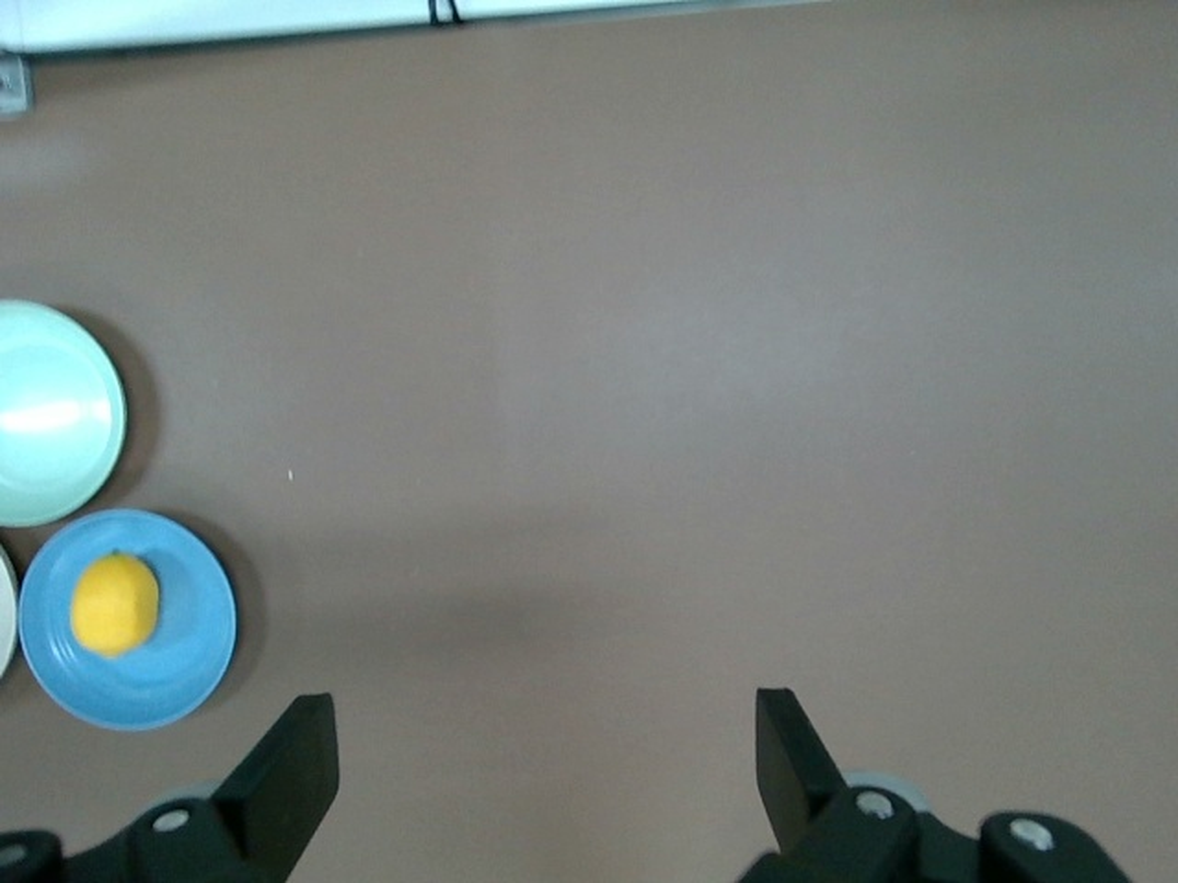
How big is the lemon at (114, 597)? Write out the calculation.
True size ≈ 8.7 cm
Edges: (114, 554), (114, 655)
Size in the image = 655 - 554 = 101 px
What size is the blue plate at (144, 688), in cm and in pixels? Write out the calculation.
True size ≈ 20.1 cm
Edges: (127, 510), (127, 729)
Size in the image = 729 - 510 = 219 px
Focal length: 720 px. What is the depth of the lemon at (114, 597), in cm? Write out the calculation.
Depth = focal length · true size / size in the image = 720 · 8.7 / 101 = 62.0 cm
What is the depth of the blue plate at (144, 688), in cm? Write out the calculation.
Depth = focal length · true size / size in the image = 720 · 20.1 / 219 = 66.1 cm
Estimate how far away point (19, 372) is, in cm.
64.3
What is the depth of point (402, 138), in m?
0.634
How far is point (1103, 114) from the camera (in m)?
0.612
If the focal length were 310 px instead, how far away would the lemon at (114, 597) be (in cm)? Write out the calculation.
Depth = focal length · true size / size in the image = 310 · 8.7 / 101 = 26.7 cm
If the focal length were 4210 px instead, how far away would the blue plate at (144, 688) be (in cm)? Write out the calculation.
Depth = focal length · true size / size in the image = 4210 · 20.1 / 219 = 386.4 cm
